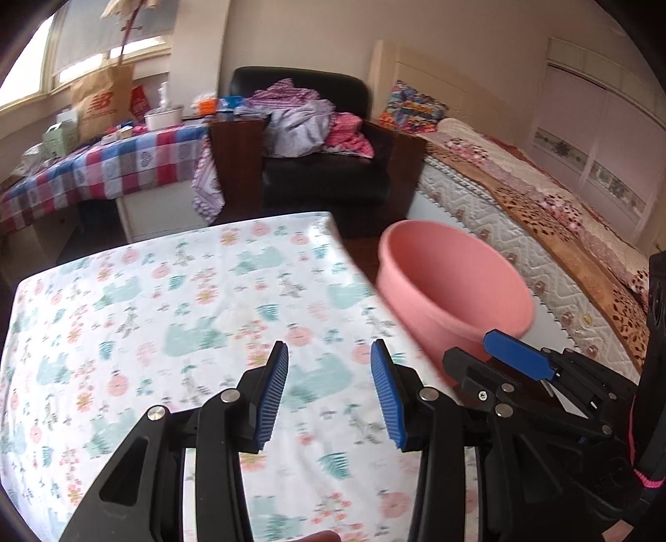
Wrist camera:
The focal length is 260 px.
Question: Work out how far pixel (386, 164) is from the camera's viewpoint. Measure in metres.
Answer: Close to 1.026m.

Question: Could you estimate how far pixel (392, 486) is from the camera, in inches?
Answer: Roughly 5.5in.

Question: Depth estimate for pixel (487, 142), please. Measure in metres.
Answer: I'd estimate 1.063m.

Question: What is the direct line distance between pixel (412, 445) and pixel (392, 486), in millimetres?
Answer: Best guess: 123mm.

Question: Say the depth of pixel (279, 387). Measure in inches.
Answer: It's 3.9in away.

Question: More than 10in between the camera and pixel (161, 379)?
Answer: no

